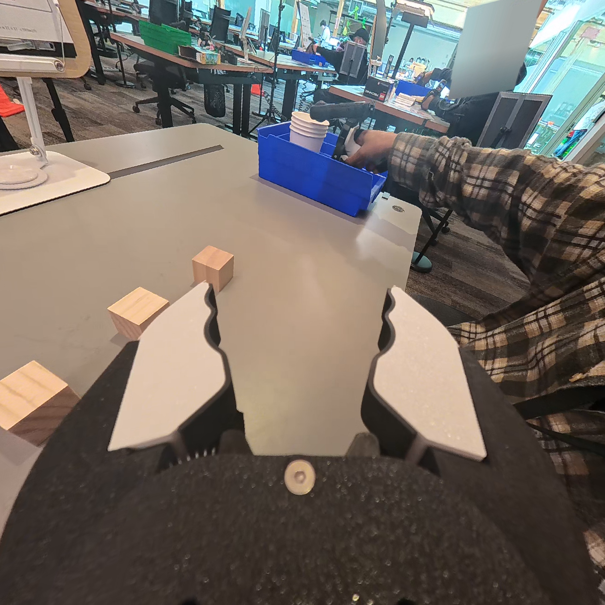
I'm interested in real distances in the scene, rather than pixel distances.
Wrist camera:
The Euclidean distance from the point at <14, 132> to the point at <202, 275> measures 302.6 centimetres.
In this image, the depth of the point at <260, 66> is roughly 248.3 centimetres.
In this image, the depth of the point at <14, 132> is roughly 201.0 centimetres.
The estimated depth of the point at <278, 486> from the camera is 4.8 centimetres.
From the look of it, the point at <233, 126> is 305.9 centimetres from the camera.
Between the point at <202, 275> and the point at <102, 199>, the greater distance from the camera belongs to the point at <102, 199>.
